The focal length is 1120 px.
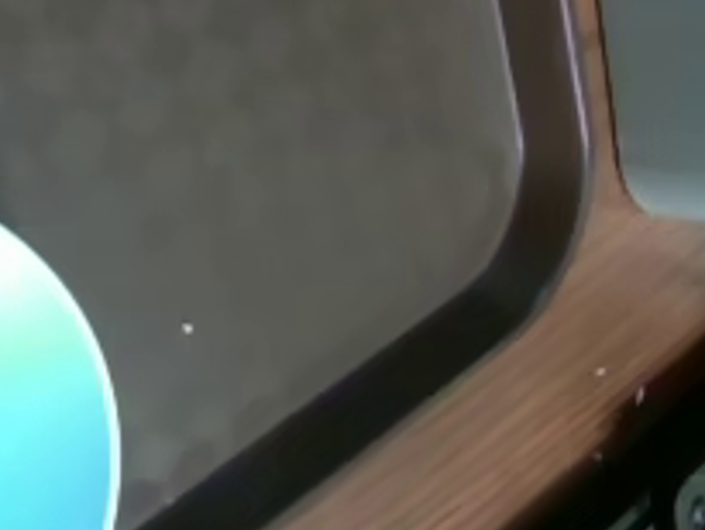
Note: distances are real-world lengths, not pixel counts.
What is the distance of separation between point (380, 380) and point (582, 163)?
0.085 meters

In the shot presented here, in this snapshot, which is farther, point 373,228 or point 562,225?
point 562,225

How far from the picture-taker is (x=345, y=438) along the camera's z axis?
0.294 meters

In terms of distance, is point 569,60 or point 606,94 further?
point 606,94

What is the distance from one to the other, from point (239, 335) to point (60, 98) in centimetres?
7.7

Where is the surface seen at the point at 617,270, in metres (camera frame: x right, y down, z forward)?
(0.085, 0.001, 0.374)

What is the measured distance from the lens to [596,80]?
1.125 feet

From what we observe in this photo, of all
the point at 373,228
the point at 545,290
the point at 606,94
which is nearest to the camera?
the point at 373,228

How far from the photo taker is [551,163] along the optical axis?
324 millimetres

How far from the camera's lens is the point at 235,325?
0.270 m

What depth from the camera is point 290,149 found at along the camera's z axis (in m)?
0.268

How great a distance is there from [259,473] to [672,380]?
0.188 meters

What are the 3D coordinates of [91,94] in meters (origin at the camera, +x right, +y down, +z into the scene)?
(-0.055, -0.036, 0.228)

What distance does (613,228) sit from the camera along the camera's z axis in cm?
36.7

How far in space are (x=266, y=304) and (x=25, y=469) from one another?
0.082 meters

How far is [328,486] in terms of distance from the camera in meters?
0.287

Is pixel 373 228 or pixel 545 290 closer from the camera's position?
pixel 373 228

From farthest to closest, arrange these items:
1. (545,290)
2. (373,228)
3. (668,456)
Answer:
1. (668,456)
2. (545,290)
3. (373,228)

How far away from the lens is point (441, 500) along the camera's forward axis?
0.344m

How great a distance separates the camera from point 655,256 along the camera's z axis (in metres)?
0.386

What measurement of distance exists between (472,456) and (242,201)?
0.128 meters

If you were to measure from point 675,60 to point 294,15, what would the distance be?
0.125 m

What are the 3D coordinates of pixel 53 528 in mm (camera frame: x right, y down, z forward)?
(-55, 47, 205)
